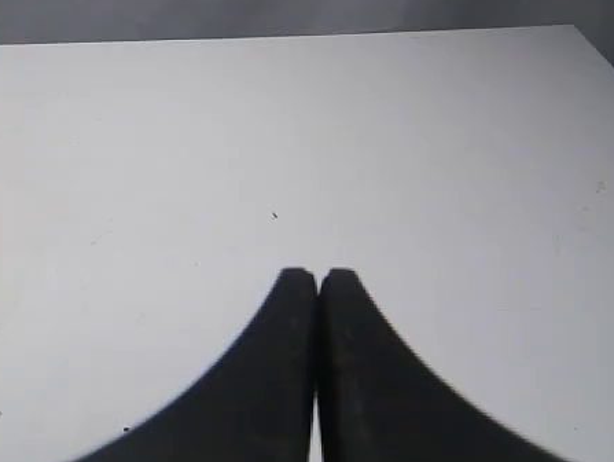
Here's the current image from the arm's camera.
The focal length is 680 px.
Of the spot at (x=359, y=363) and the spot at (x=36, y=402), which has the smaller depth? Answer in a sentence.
In the depth comparison of the spot at (x=359, y=363) and the spot at (x=36, y=402), the closer one is the spot at (x=359, y=363).
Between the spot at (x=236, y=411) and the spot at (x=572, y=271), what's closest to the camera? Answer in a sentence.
Of the spot at (x=572, y=271) and the spot at (x=236, y=411), the one nearer the lens is the spot at (x=236, y=411).
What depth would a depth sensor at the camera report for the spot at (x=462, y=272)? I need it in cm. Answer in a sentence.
Looking through the camera, the spot at (x=462, y=272) is about 39.7 cm away.
